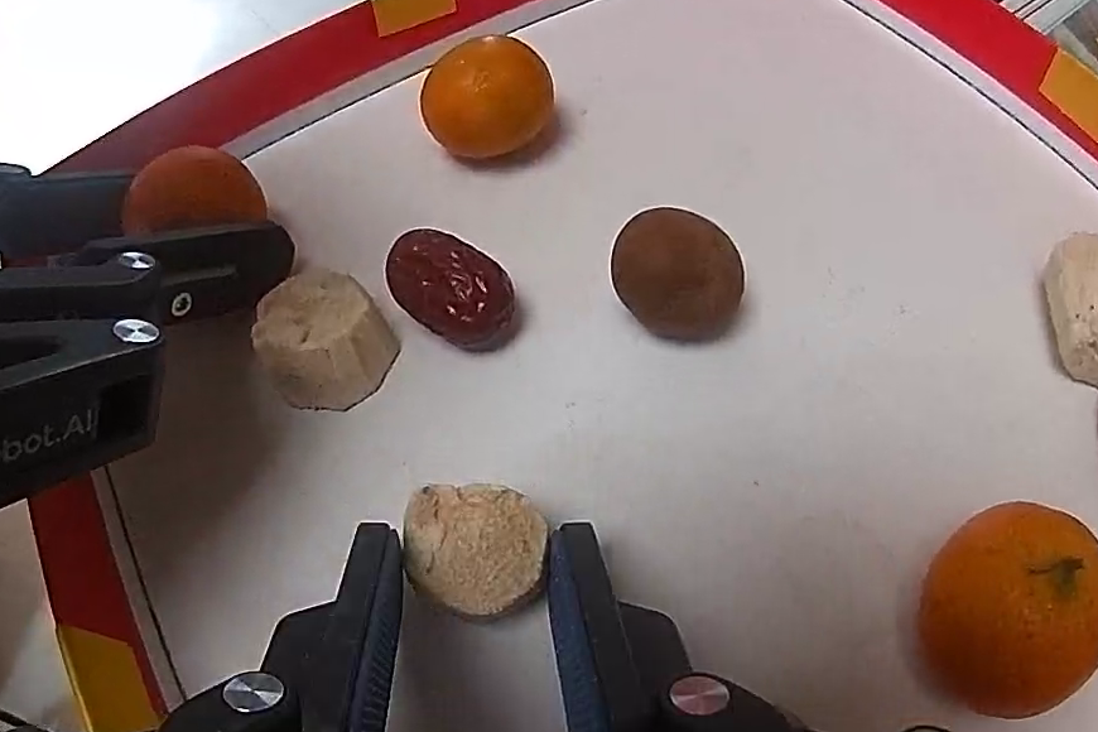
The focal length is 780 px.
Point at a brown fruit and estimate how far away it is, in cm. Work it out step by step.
Location: (677, 270)
Endpoints: (611, 273), (743, 273)
Size in pixels = 743 - 611 = 132 px
True size ≈ 2.5 cm
Depth = focal length × true size / size in pixels = 780 × 2.5 / 132 = 14.8 cm
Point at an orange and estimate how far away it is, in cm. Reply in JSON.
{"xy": [1021, 588], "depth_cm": 8.7}
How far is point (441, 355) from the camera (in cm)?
15.7
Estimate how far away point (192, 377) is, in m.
0.166
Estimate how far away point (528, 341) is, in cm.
15.6
